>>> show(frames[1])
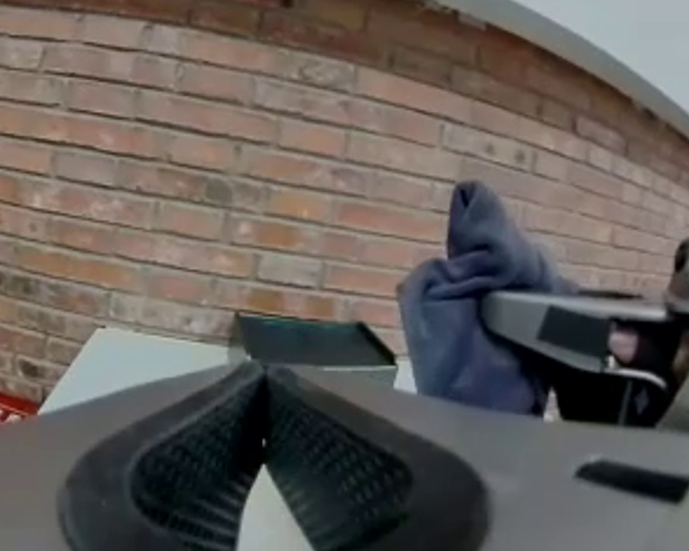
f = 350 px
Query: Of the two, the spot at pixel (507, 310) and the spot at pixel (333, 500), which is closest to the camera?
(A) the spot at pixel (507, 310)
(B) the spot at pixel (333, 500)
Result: (B)
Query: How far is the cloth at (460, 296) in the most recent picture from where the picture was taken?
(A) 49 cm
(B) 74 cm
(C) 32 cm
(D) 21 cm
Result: (D)
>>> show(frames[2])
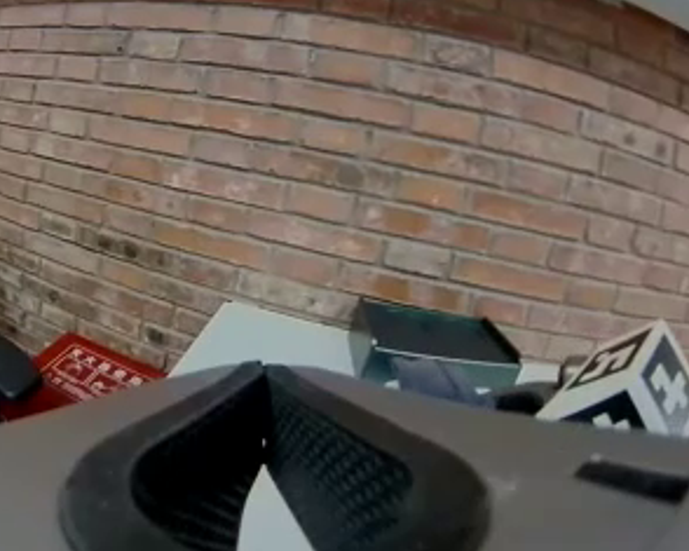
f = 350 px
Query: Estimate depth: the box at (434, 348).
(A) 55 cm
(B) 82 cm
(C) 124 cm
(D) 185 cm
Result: (A)
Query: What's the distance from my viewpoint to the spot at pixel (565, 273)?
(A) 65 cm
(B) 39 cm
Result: (A)
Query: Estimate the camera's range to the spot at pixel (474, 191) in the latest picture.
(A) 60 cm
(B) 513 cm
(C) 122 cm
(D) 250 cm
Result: (A)
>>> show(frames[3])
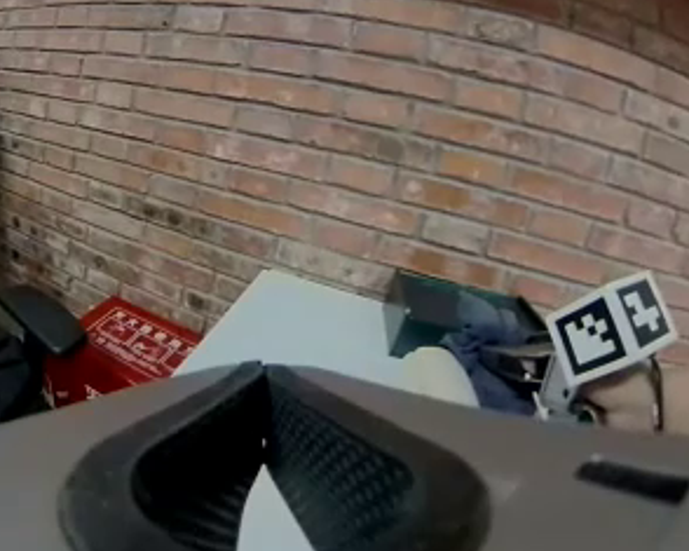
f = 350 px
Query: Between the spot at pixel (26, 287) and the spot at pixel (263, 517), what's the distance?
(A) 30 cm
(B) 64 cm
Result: (B)
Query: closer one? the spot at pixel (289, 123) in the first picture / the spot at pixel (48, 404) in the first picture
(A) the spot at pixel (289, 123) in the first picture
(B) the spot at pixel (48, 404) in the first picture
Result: (B)
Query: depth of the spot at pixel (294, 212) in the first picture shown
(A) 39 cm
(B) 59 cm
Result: (B)
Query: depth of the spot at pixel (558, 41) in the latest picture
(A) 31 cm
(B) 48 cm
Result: (B)
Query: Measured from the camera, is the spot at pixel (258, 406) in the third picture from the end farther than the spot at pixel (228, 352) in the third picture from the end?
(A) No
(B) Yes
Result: (A)
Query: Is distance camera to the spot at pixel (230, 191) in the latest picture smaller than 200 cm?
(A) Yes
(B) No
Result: (A)
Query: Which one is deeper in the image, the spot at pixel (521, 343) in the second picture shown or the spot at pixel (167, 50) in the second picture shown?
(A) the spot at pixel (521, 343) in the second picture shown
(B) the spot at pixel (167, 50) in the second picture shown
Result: (A)
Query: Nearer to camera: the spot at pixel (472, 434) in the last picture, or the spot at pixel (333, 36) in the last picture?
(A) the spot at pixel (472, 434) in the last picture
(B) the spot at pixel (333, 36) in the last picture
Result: (A)
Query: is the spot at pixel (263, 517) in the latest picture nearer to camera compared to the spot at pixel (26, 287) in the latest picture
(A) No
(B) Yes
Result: (B)
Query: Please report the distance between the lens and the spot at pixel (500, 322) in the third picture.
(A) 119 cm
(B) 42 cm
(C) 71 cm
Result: (B)
